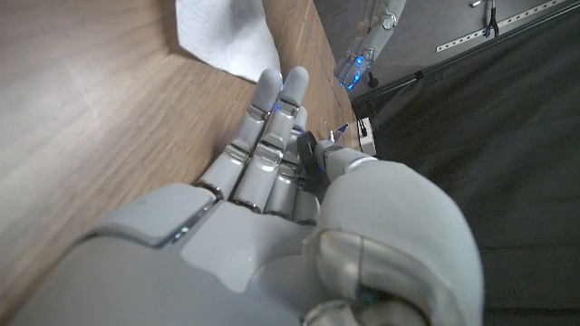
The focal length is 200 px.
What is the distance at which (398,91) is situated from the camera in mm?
870

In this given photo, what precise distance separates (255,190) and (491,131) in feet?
2.515

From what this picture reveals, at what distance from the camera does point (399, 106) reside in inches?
32.51

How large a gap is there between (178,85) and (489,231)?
653mm

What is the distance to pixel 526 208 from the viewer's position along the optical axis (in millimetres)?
455

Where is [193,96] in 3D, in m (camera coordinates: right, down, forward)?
(-0.062, -0.042, 0.124)

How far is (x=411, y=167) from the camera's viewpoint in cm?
65.6

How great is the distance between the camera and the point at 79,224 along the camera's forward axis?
0.071 m

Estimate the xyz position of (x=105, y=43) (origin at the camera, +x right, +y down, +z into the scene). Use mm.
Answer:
(-84, -53, 90)

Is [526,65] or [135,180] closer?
[135,180]

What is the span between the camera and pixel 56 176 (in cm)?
6.9

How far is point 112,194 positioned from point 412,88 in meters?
1.000

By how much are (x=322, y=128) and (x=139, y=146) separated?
261 millimetres

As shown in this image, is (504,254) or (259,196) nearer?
(259,196)

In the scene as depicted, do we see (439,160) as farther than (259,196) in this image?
Yes

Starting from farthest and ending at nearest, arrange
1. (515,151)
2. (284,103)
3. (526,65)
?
(526,65), (515,151), (284,103)

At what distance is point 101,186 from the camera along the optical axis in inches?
3.09

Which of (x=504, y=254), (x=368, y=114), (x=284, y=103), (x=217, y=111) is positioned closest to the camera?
(x=284, y=103)

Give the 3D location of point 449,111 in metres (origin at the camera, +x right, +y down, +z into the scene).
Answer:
(0.529, -0.184, 0.685)

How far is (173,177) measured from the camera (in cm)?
10.3

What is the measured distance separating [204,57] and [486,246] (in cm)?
63.5

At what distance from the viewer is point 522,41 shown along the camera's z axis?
662 mm

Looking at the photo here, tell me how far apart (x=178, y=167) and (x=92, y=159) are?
33 mm
